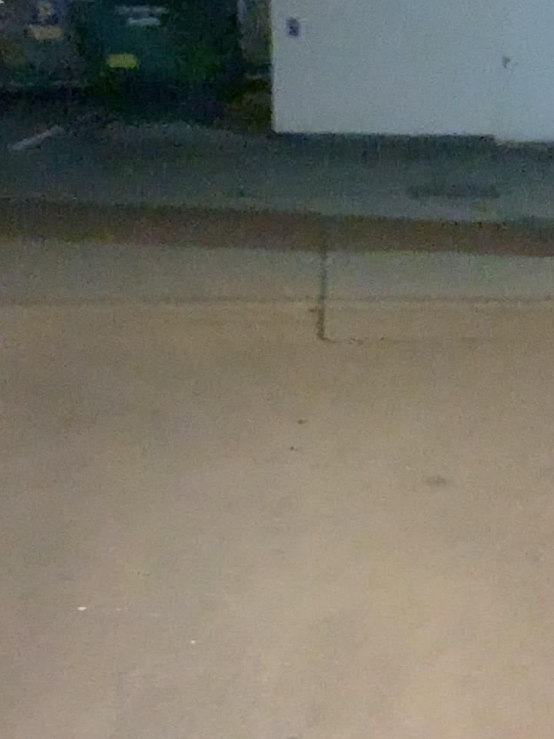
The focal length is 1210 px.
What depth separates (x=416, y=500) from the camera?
3.65 meters

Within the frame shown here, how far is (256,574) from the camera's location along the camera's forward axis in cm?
320

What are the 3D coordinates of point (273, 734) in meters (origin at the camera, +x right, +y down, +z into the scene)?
(-0.01, 0.74, 2.52)

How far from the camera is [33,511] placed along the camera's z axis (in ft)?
11.9

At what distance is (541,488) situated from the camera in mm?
3687

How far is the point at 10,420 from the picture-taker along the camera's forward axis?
4380 mm

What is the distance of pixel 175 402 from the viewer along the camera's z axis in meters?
4.56

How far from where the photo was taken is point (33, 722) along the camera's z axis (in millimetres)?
2575

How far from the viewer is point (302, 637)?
289cm

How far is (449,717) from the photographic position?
8.38 feet
